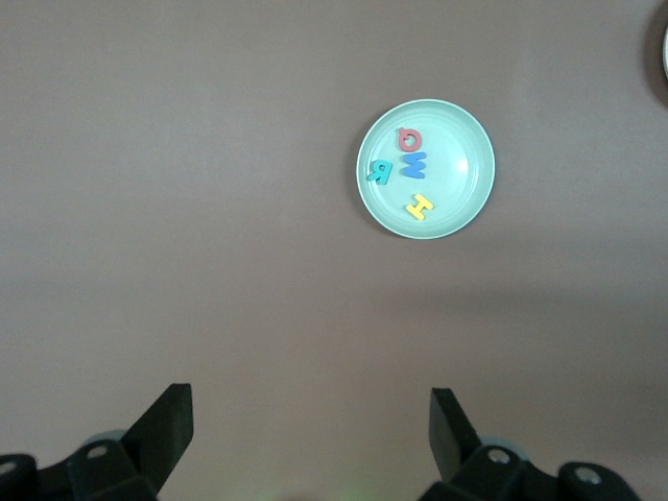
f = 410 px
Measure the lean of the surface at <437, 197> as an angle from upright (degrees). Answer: 87 deg
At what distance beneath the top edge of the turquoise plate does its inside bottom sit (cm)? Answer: 1.9 centimetres
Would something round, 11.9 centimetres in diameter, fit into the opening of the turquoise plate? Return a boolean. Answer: True
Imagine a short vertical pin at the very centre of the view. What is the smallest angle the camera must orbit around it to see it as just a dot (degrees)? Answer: 9 deg
